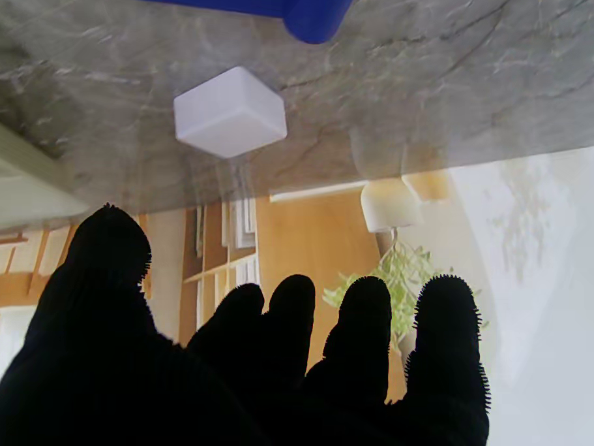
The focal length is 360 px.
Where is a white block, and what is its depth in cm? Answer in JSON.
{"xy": [231, 110], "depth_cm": 21.7}
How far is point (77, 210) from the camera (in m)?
0.338
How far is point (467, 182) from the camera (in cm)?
47.4
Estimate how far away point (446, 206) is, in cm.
46.5
